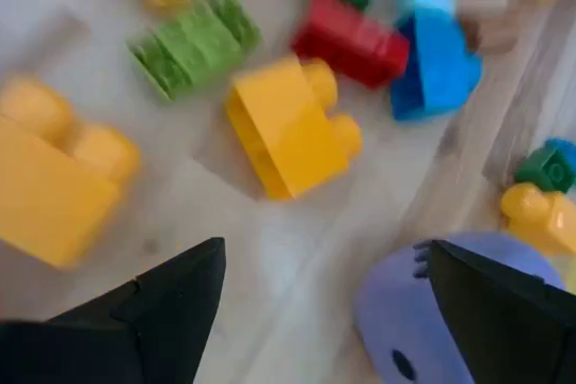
if the hand moves 0.07m straight ahead, does it still fall short of the green brick at (x=545, y=170)
Options: Yes | No
=> Yes
The green brick at (x=545, y=170) sideways from the fingers: how far?
Options: 0.18m to the right | 0.18m to the left
=> 0.18m to the right
